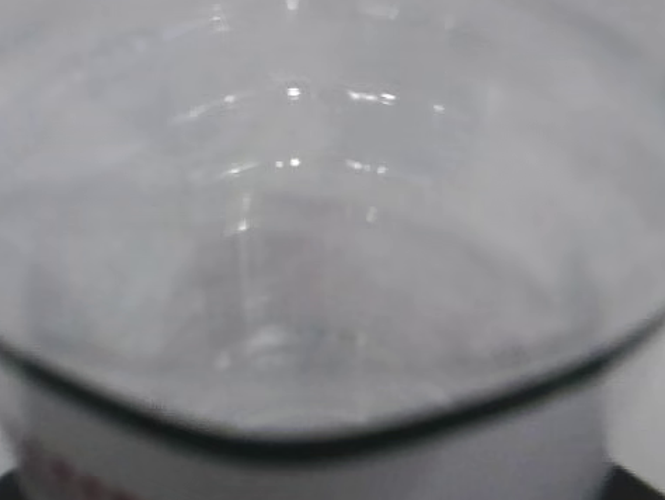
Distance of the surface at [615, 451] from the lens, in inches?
7.7in.
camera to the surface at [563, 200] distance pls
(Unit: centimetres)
Approximately 33.2cm.
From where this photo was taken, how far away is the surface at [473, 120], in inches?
Approximately 14.2in.
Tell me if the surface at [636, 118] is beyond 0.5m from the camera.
nope
